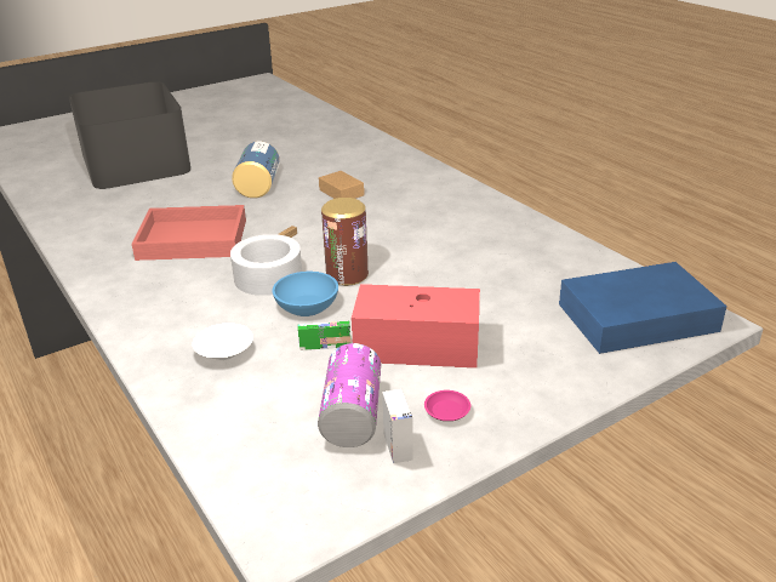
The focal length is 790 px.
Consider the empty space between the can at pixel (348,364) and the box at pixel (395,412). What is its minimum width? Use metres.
0.007 meters
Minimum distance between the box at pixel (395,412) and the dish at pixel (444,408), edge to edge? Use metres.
0.037 meters
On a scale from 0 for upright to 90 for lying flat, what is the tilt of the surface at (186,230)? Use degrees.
90 deg
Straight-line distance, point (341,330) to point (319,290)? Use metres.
0.142 meters
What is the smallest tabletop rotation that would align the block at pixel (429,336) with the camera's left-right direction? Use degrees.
6 deg
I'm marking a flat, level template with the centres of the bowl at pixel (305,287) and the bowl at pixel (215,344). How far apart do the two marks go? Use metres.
0.152 meters
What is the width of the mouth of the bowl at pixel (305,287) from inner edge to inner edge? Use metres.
0.089 meters
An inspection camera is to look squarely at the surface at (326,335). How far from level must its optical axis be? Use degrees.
0 deg
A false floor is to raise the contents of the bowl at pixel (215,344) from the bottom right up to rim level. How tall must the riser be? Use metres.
0.016 meters
